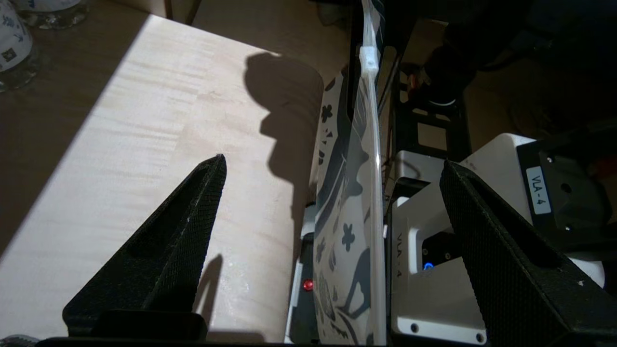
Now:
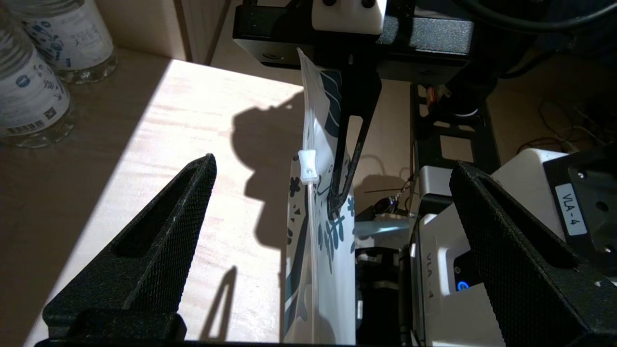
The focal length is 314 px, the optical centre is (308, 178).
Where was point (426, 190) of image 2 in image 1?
[400, 174]
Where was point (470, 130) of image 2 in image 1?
[446, 119]
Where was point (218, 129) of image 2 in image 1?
[198, 91]
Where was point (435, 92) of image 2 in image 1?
[416, 79]
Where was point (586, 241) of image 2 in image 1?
[550, 220]
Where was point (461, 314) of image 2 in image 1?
[427, 291]
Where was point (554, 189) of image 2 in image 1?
[525, 171]
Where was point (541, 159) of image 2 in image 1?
[514, 143]
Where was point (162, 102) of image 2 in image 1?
[138, 59]
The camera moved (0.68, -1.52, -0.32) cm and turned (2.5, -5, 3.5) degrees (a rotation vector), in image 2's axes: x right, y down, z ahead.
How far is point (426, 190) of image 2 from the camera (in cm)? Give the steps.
In image 1: (400, 174)
Lens distortion: small
Without the rotation = (400, 174) rotated by (-2.5, 5, -3.5) degrees = (431, 181)
Disparity in y = 181 − 190 = -9 px, too small to triangulate
Depth by eye ≈ 49.9 cm
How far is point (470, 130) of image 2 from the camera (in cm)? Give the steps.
In image 1: (446, 119)
Lens distortion: small
Without the rotation = (446, 119) rotated by (-2.5, 5, -3.5) degrees = (475, 121)
Disparity in y = 121 − 130 = -9 px, too small to triangulate
Depth by eye ≈ 57.9 cm
